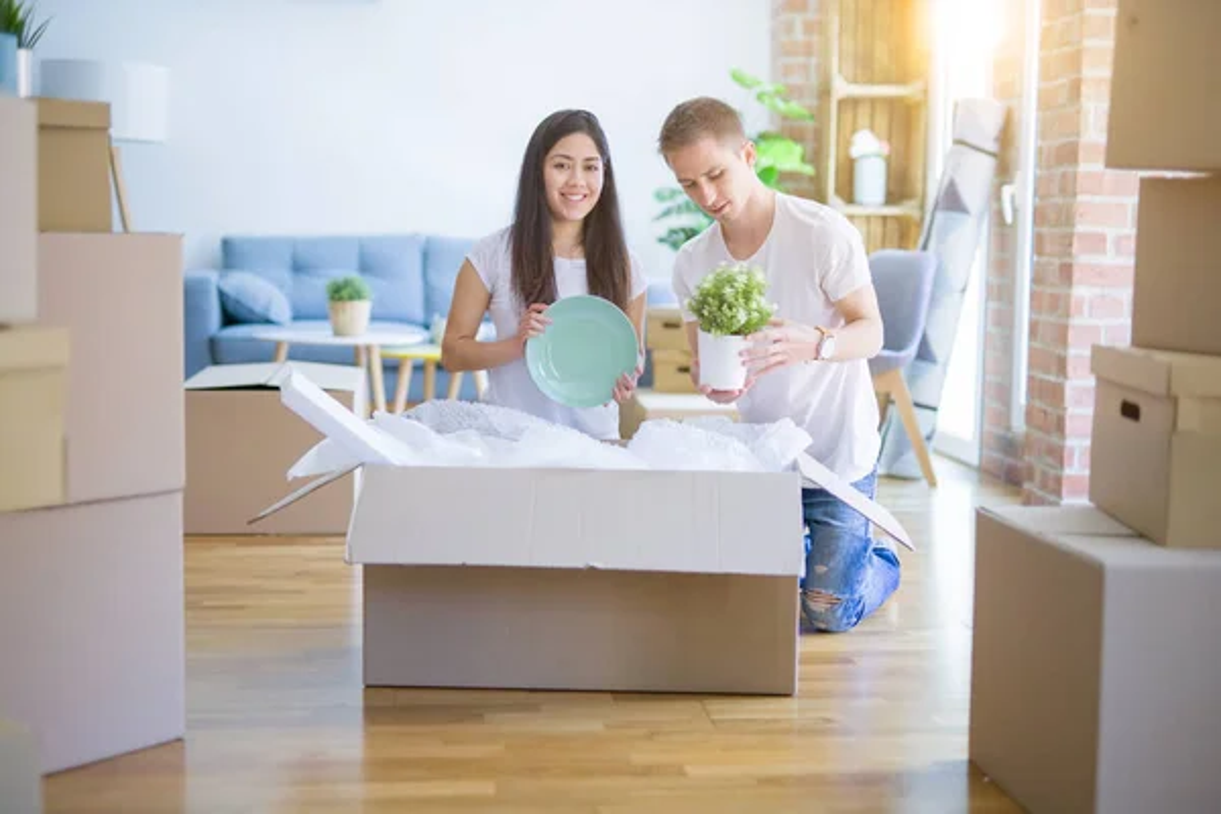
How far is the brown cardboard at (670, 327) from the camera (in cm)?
534.8
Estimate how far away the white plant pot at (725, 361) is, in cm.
296.5
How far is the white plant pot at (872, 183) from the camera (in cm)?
702.0
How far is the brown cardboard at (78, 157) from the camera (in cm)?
235.9
